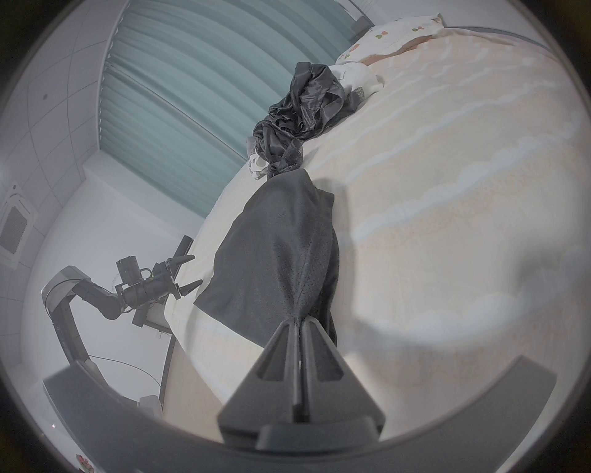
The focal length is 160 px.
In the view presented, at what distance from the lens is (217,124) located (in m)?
1.334

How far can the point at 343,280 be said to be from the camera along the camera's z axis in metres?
0.109

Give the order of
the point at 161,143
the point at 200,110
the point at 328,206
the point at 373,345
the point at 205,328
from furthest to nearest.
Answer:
the point at 161,143 > the point at 200,110 > the point at 205,328 > the point at 328,206 > the point at 373,345

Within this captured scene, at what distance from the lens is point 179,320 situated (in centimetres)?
44.3

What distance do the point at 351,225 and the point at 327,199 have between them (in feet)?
0.138

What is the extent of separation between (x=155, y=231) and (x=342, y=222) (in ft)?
10.506

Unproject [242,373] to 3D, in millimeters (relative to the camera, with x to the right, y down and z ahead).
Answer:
(-55, 142, 130)

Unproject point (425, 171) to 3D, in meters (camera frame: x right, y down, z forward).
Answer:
(0.101, -0.050, 0.095)

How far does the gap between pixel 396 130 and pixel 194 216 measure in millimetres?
3072

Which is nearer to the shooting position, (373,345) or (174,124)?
(373,345)

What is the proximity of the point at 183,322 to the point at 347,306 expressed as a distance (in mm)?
517

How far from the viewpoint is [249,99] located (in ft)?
3.737

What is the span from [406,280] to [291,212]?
11.0cm

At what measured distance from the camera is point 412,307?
6.8 centimetres

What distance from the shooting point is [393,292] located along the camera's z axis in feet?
0.262

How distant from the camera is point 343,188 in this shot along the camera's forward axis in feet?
0.529

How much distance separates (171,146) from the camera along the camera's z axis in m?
1.496

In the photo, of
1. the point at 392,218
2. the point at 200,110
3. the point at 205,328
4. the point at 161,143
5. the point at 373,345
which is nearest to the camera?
the point at 373,345

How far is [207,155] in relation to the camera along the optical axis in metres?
1.632

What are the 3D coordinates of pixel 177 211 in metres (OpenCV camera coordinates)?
(-2.037, -0.441, 2.370)

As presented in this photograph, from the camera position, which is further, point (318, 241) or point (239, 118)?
point (239, 118)

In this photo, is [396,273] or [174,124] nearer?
[396,273]

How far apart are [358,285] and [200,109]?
197.7cm
